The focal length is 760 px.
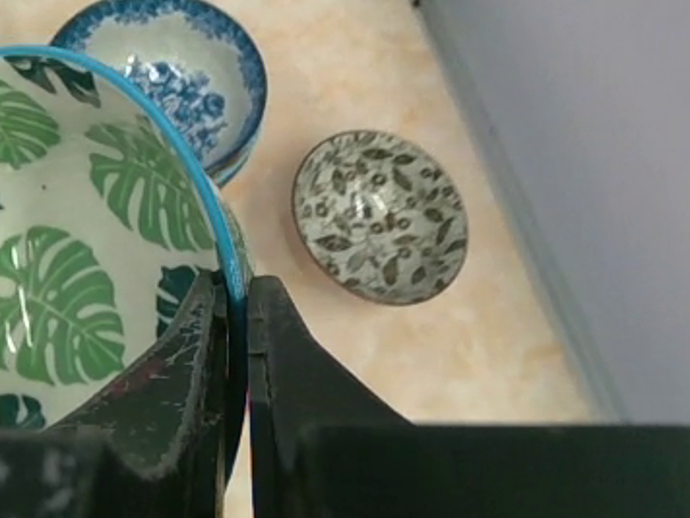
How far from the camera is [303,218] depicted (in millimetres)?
493

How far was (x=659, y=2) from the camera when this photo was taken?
49.0 cm

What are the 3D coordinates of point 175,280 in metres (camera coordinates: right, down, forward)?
(-0.043, 0.005, 0.190)

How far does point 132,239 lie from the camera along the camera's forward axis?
7.59 inches

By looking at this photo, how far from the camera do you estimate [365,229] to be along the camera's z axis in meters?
0.523

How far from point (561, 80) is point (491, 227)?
0.123 m

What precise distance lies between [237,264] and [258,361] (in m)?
0.036

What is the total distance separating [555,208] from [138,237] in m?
0.460

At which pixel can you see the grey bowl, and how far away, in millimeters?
[382, 212], 526 millimeters

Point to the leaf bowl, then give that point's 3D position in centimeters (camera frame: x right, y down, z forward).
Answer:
[12,255], at (-8.9, -0.1, 19.7)

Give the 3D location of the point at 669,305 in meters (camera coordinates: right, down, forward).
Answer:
(0.216, 0.030, 0.537)

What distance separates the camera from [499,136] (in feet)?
2.016

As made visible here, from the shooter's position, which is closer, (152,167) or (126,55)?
(152,167)

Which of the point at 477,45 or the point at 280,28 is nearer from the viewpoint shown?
the point at 280,28

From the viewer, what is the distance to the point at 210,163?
16.15 inches

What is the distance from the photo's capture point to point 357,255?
0.513m

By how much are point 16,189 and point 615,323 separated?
476 mm

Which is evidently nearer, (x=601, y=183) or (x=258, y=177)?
(x=258, y=177)

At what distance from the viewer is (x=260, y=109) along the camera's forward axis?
0.397 metres
